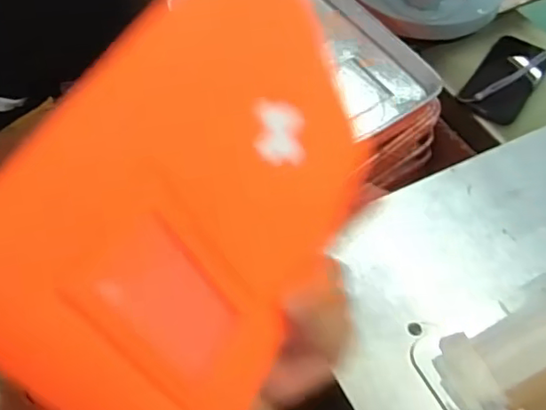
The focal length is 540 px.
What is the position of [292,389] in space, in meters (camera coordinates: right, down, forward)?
(0.011, 0.113, 0.333)

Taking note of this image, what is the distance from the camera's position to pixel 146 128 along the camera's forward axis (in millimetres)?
239

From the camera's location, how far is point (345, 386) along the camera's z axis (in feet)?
1.244

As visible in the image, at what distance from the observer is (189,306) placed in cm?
25.3

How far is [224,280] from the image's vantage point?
0.891ft

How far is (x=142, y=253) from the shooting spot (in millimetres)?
230

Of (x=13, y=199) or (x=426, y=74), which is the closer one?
(x=13, y=199)

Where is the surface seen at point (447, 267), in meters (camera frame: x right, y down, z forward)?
(0.138, 0.049, 0.444)

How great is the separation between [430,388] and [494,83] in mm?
425

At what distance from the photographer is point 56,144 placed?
0.210 metres

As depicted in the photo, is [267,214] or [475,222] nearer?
[267,214]

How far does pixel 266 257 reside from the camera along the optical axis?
29.9 centimetres

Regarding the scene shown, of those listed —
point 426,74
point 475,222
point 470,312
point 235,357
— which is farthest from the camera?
point 426,74

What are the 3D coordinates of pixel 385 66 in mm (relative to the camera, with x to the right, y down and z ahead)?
(115, -143, 568)

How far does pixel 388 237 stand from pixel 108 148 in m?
0.283

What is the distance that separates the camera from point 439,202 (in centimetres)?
47.4

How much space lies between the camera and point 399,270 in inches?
17.15

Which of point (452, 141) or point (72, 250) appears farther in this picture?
point (452, 141)

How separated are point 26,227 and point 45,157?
2.9 centimetres

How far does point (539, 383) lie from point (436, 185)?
0.171 m

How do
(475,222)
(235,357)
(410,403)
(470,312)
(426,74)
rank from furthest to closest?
1. (426,74)
2. (475,222)
3. (470,312)
4. (410,403)
5. (235,357)

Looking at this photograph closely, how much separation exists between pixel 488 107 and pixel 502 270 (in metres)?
0.293

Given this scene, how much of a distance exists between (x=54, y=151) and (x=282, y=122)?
0.442 ft
